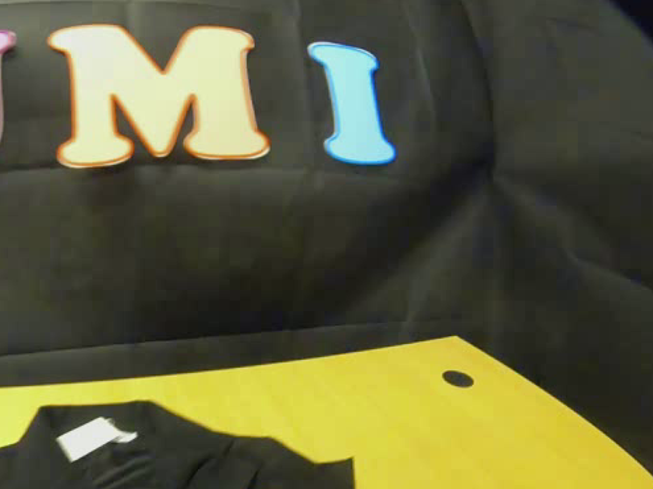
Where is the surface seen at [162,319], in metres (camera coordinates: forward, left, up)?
(0.646, 0.271, -0.142)

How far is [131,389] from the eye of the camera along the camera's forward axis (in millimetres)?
450

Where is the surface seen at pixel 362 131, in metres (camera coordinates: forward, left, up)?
(0.723, -0.079, 0.223)

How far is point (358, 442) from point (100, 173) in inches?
21.24

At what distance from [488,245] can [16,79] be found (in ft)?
2.989

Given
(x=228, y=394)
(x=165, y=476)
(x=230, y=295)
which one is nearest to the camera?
(x=165, y=476)

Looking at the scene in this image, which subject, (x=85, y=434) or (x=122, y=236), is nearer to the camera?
(x=85, y=434)

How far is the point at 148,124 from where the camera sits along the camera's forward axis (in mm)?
576

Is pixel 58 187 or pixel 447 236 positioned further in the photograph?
pixel 447 236

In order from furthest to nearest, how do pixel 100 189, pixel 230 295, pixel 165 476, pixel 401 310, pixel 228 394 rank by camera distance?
pixel 401 310 → pixel 230 295 → pixel 100 189 → pixel 228 394 → pixel 165 476

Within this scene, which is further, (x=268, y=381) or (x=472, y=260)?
(x=472, y=260)

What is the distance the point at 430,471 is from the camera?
37.5 centimetres

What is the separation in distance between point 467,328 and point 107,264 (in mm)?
698

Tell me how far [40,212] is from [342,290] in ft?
1.781

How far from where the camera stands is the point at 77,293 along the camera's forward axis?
56.4cm

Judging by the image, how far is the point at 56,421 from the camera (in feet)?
1.053

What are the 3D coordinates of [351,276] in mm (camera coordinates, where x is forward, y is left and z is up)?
(782, -47, -64)

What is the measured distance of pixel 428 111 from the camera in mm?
796

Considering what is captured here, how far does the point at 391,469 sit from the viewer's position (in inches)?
14.62

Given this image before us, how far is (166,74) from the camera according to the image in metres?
0.579

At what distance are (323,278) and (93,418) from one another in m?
0.493

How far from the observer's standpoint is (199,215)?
64.0cm

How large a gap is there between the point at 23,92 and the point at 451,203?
0.787 meters
